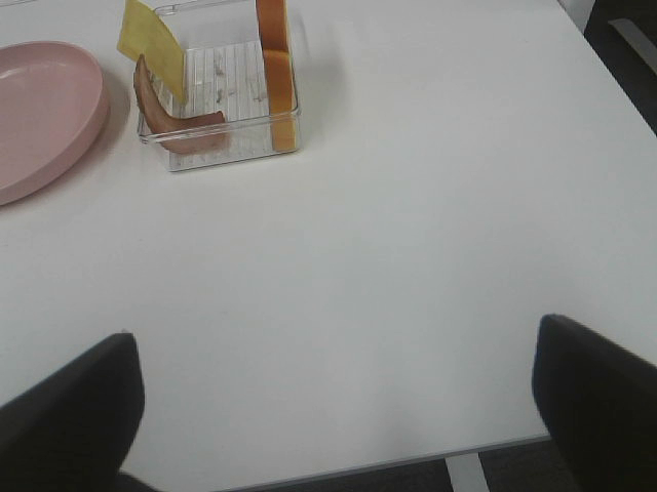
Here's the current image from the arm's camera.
Operator: Find the left/right offset of the cheese @ (150, 45) relative to the tips of the gripper. In centimeters, please.
Robot: left by 15.3
Operator: how far away is the cheese @ (150, 45) from the camera in this shot
In centimeters, please. Digits only.
Robot: 46.8
Operator: How big a vertical shift, in the gripper's frame, aims the gripper at the cheese @ (150, 45) (centimeters)?
Robot: up by 5.9
